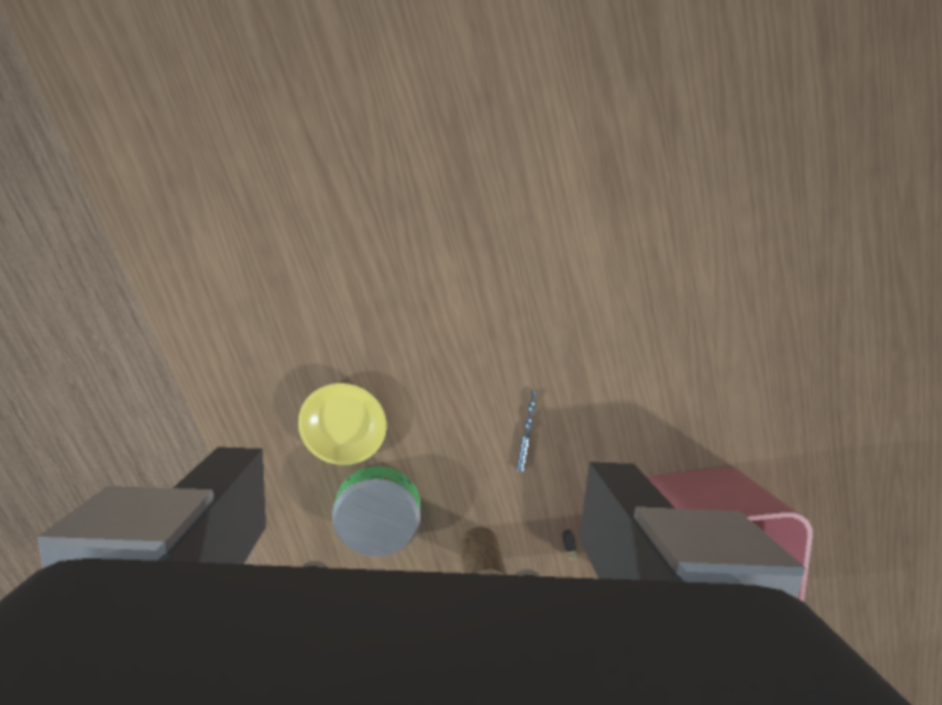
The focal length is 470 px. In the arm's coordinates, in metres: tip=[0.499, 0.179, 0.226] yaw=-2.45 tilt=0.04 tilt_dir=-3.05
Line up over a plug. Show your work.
Plug: pixel (569, 545)
Going straight down, the gripper lands at: (419, 312)
Error right in the image ~ 0.163 m
Error up in the image ~ -0.236 m
Image right, in the arm's axes = (cos(yaw), sin(yaw)) = (cos(-2.45), sin(-2.45)) = (-0.770, -0.638)
Image up, in the arm's axes = (-sin(yaw), cos(yaw)) = (0.638, -0.770)
Move = error right * image right + error up * image up = 0.163 * (-0.770, -0.638) + (-0.236) * (0.638, -0.770) = (-0.276, 0.078) m
Goal = tip + move = (0.499, 0.179) + (-0.276, 0.078) = (0.223, 0.257) m
Distance to move = sqrt((-0.276)**2 + 0.078**2) = 0.287 m
Already lined up (within 0.02 m)? 0.287 >= 0.02, so no
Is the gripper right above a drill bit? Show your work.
Drill bit: pixel (527, 434)
Going straight down, the gripper lands at: (419, 312)
Error right in the image ~ 0.109 m
Error up in the image ~ -0.116 m
Image right, in the arm's axes = (cos(yaw), sin(yaw)) = (cos(-2.45), sin(-2.45)) = (-0.770, -0.638)
Image up, in the arm's axes = (-sin(yaw), cos(yaw)) = (0.638, -0.770)
Move = error right * image right + error up * image up = 0.109 * (-0.770, -0.638) + (-0.116) * (0.638, -0.770) = (-0.158, 0.020) m
Goal = tip + move = (0.499, 0.179) + (-0.158, 0.020) = (0.341, 0.199) m
Distance to move = sqrt((-0.158)**2 + 0.020**2) = 0.159 m
Lined up (within 0.02 m)? 0.159 >= 0.02, so no
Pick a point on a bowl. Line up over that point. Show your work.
Bowl: pixel (342, 423)
Going straight down, the gripper lands at: (419, 312)
Error right in the image ~ -0.072 m
Error up in the image ~ -0.110 m
Image right, in the arm's axes = (cos(yaw), sin(yaw)) = (cos(-2.45), sin(-2.45)) = (-0.770, -0.638)
Image up, in the arm's axes = (-sin(yaw), cos(yaw)) = (0.638, -0.770)
Move = error right * image right + error up * image up = -0.072 * (-0.770, -0.638) + (-0.110) * (0.638, -0.770) = (-0.015, 0.131) m
Goal = tip + move = (0.499, 0.179) + (-0.015, 0.131) = (0.484, 0.310) m
Distance to move = sqrt((-0.015)**2 + 0.131**2) = 0.132 m
Already lined up (within 0.02 m)? 0.132 >= 0.02, so no
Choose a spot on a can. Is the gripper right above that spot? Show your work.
Can: pixel (376, 511)
Going straight down, the gripper lands at: (419, 312)
Error right in the image ~ -0.035 m
Error up in the image ~ -0.187 m
Image right, in the arm's axes = (cos(yaw), sin(yaw)) = (cos(-2.45), sin(-2.45)) = (-0.770, -0.638)
Image up, in the arm's axes = (-sin(yaw), cos(yaw)) = (0.638, -0.770)
Move = error right * image right + error up * image up = -0.035 * (-0.770, -0.638) + (-0.187) * (0.638, -0.770) = (-0.092, 0.166) m
Goal = tip + move = (0.499, 0.179) + (-0.092, 0.166) = (0.407, 0.345) m
Distance to move = sqrt((-0.092)**2 + 0.166**2) = 0.190 m
Lined up (within 0.02 m)? 0.190 >= 0.02, so no
